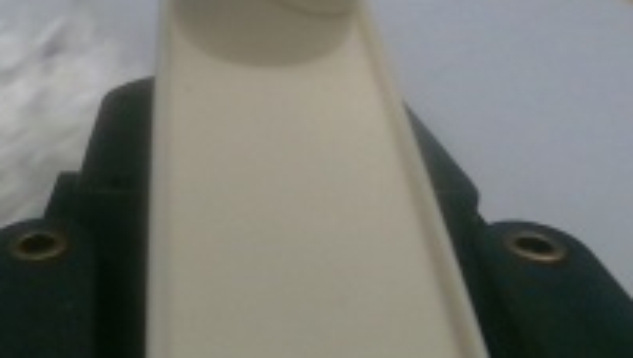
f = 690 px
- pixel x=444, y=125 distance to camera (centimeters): 29.6
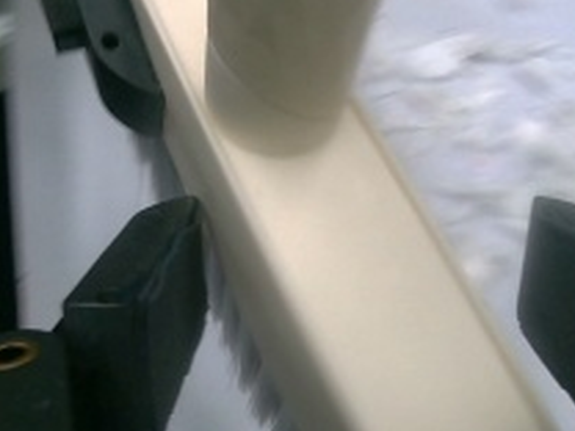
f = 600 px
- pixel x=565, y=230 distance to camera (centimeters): 9.0
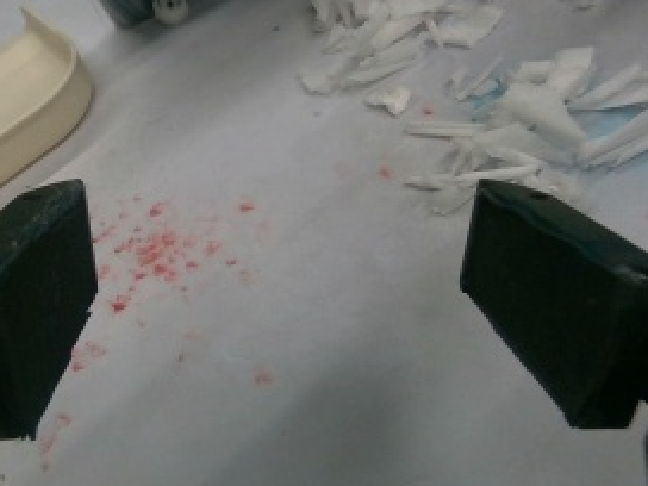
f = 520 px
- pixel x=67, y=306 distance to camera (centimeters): 8.6
